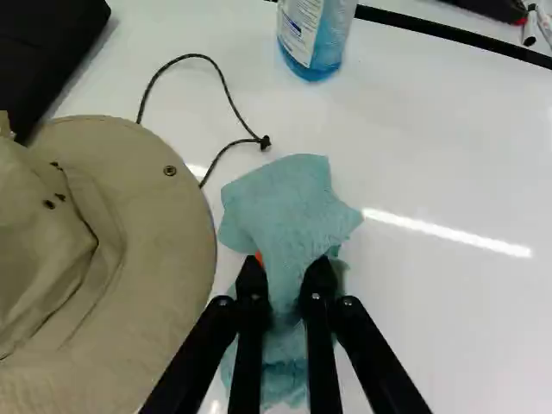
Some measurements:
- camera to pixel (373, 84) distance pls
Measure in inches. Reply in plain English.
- In this image, the depth of pixel (373, 84) is roughly 11.2 in.
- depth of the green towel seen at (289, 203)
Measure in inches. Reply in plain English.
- By my estimate, the green towel seen at (289, 203) is 5.7 in from the camera.
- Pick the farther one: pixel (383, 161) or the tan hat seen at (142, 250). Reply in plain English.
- Given pixel (383, 161) and the tan hat seen at (142, 250), the farther one from the lens is pixel (383, 161).
